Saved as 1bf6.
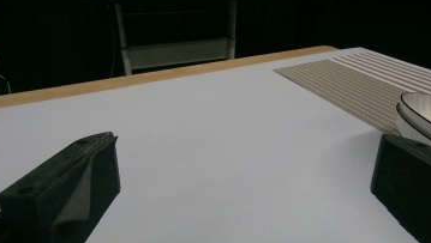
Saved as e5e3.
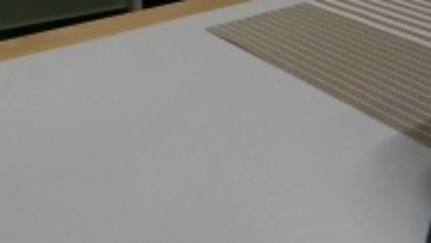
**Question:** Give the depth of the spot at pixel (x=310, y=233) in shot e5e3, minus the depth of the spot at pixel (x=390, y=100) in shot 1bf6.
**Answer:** -0.140 meters

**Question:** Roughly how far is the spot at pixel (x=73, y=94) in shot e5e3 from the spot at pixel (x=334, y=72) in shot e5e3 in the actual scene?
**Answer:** approx. 0.225 meters

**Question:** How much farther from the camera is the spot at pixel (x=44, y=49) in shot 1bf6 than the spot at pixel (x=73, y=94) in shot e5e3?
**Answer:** 1.083 meters

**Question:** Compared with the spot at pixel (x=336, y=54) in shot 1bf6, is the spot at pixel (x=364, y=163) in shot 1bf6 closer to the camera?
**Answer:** yes

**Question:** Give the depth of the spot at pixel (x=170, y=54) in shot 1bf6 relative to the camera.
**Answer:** approx. 1.747 meters

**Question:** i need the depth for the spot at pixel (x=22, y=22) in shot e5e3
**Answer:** approx. 1.657 meters

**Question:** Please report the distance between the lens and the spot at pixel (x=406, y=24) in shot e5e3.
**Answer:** approx. 0.542 meters

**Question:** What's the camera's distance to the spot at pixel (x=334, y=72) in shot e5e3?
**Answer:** approx. 0.434 meters

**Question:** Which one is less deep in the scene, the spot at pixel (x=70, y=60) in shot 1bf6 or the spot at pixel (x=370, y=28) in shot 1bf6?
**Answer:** the spot at pixel (x=370, y=28) in shot 1bf6

